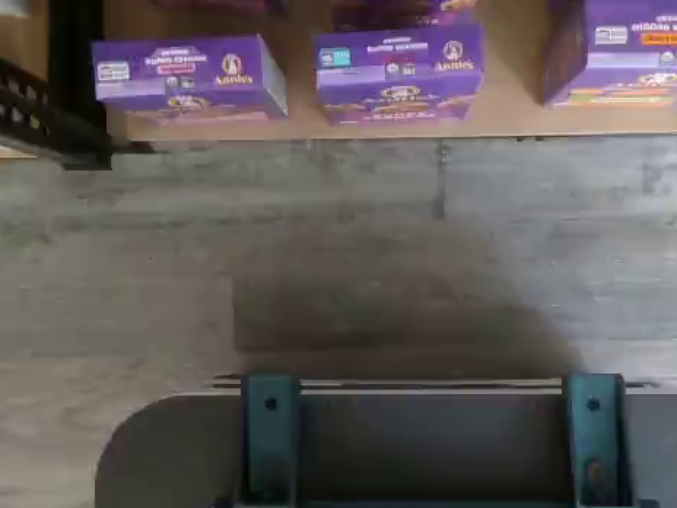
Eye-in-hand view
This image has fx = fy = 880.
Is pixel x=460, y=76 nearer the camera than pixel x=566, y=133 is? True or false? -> true
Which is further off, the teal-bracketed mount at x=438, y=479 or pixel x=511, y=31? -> pixel x=511, y=31
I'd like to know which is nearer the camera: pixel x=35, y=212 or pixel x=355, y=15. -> pixel x=355, y=15
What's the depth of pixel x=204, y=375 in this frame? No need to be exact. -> 99 cm
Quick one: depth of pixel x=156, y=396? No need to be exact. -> 100 cm
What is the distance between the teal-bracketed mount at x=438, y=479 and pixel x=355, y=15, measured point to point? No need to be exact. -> 44 cm
